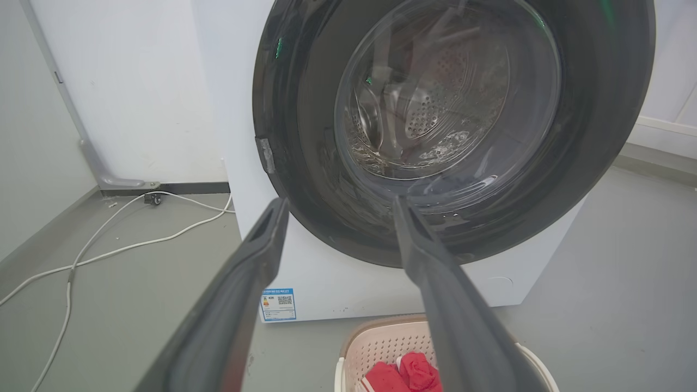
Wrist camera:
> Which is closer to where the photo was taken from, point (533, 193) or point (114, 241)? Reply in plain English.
For point (533, 193) versus point (114, 241), closer to the camera is point (533, 193).
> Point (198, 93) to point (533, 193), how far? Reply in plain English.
The real-world distance between point (198, 93) and point (533, 193) is approximately 0.982 m.
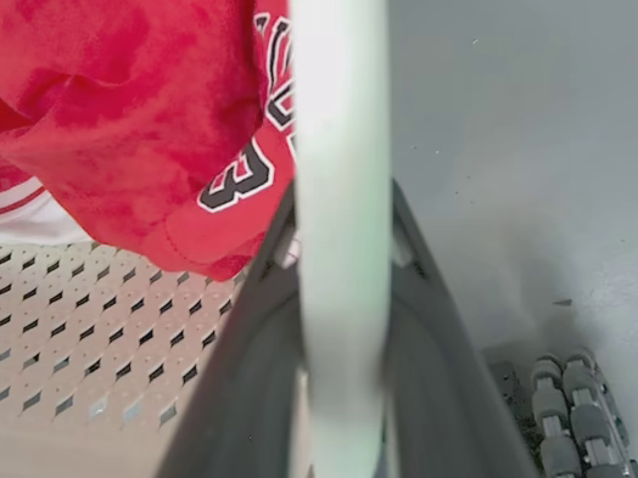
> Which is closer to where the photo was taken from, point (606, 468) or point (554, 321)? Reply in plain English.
For point (606, 468) versus point (554, 321), closer to the camera is point (606, 468).
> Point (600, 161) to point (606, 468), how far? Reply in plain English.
The real-world distance between point (600, 161) and point (606, 468) is approximately 0.202 m.
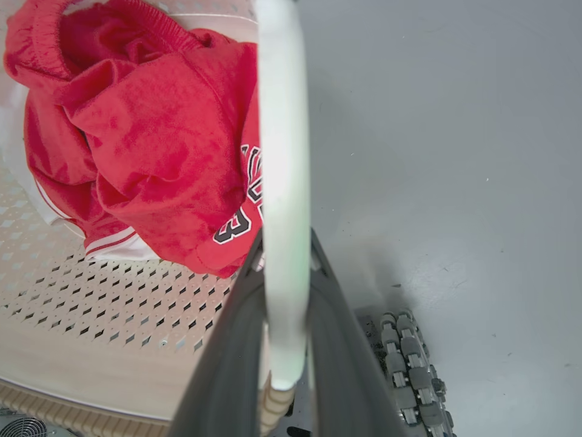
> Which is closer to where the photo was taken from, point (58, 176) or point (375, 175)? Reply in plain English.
For point (58, 176) versus point (375, 175), closer to the camera is point (58, 176).
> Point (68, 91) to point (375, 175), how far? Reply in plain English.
The real-world distance between point (68, 91) and point (375, 175) is approximately 0.364 m.
